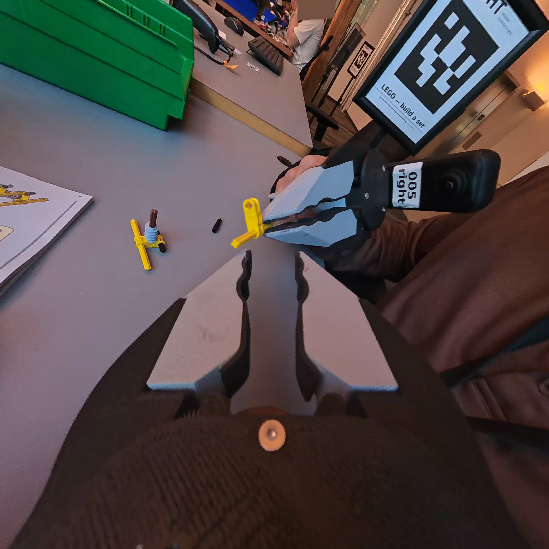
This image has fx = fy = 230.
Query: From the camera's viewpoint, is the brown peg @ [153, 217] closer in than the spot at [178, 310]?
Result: no
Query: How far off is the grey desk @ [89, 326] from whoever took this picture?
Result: 149 mm
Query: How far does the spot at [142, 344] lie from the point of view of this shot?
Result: 75 mm
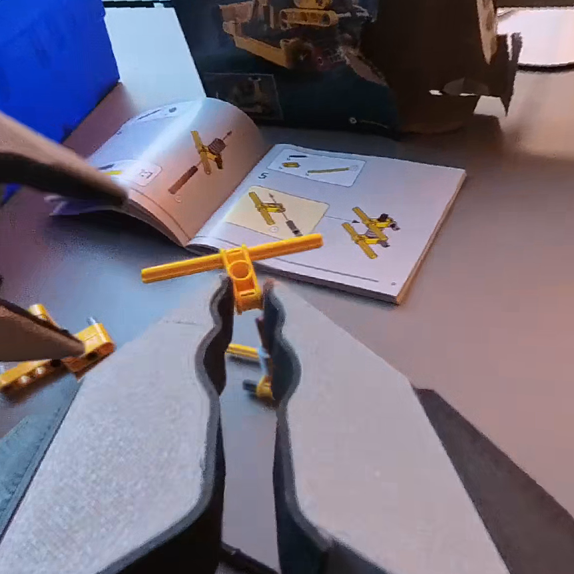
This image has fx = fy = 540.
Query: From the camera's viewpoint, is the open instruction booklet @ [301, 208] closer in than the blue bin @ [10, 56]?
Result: yes
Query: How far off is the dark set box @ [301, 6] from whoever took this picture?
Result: 305 mm
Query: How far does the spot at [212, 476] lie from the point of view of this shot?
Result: 75 mm
